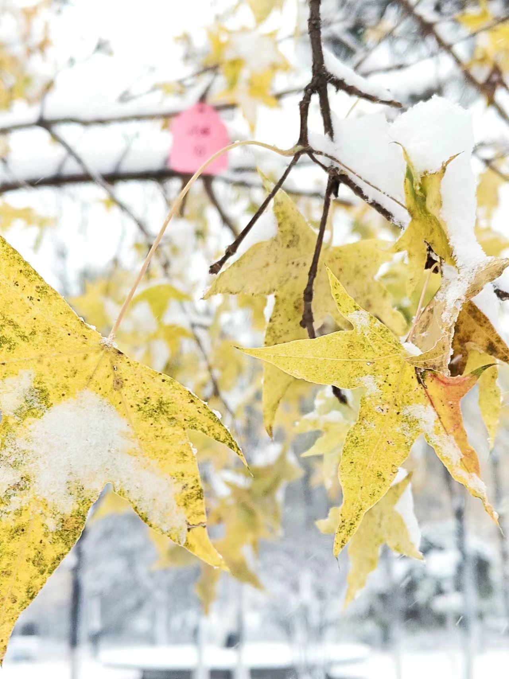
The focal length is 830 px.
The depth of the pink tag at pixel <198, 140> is 34.7in.
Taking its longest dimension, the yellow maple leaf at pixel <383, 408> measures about 4.5in.
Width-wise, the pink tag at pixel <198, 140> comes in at 2.3in.
